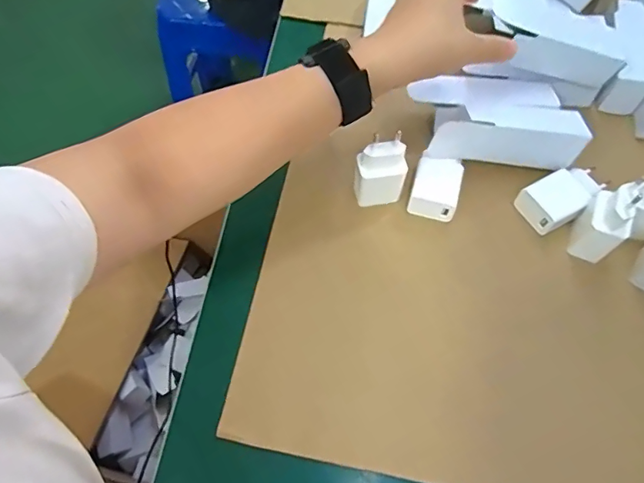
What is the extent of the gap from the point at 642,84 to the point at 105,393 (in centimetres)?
79.0

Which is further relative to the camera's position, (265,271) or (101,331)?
(101,331)

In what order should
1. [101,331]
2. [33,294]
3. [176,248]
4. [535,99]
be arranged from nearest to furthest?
[33,294] < [535,99] < [101,331] < [176,248]

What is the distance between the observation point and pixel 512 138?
1.313 feet

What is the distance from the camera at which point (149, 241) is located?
326mm

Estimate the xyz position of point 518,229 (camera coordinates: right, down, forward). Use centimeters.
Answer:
(17.0, -1.0, 41.1)

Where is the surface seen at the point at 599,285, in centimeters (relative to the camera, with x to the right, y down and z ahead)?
(23.2, 3.7, 40.0)

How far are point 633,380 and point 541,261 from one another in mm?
113

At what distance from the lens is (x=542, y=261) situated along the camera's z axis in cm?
40.9

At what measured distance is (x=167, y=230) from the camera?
32.8cm

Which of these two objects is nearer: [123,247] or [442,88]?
[123,247]

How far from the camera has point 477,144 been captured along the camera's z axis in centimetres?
40.5

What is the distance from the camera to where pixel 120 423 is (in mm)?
753

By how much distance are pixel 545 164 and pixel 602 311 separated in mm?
133

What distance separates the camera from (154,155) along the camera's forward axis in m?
0.299

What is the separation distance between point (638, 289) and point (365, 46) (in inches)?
11.65

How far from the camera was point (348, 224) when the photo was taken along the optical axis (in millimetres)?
412

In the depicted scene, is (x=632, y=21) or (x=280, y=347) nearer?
(x=280, y=347)

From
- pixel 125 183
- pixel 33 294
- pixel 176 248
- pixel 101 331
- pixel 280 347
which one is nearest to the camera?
pixel 33 294

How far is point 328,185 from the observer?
0.435 m

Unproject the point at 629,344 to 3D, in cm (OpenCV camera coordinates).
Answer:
(24.8, 8.3, 38.7)

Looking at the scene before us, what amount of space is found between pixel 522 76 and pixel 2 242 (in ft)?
1.457

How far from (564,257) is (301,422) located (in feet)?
0.856
